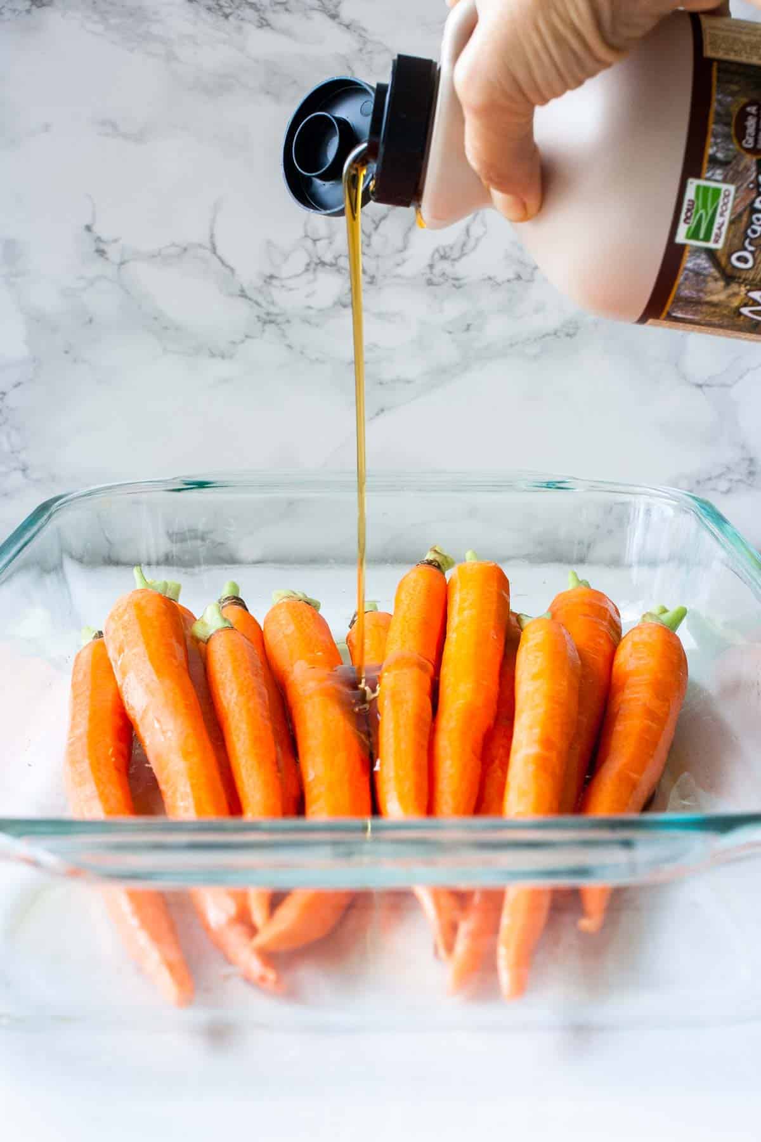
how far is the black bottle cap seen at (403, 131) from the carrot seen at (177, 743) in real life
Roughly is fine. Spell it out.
One hundred ninety-seven millimetres
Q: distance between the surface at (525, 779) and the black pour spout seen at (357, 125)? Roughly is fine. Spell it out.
One hundred ninety-seven millimetres
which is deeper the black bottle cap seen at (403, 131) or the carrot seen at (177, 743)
The carrot
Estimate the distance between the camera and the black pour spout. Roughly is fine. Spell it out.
Four hundred sixty-two millimetres
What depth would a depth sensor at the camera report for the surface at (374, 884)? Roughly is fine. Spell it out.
Four hundred seven millimetres
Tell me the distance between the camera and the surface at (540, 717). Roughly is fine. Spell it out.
Five hundred two millimetres
